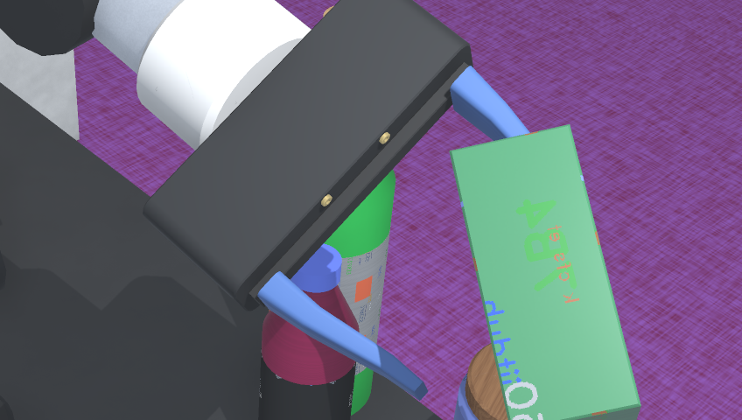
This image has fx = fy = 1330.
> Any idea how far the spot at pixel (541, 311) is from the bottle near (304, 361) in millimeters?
385
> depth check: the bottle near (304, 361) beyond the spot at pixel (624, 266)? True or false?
False
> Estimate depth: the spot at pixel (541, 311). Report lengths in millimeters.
419
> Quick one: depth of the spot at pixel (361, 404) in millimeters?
936
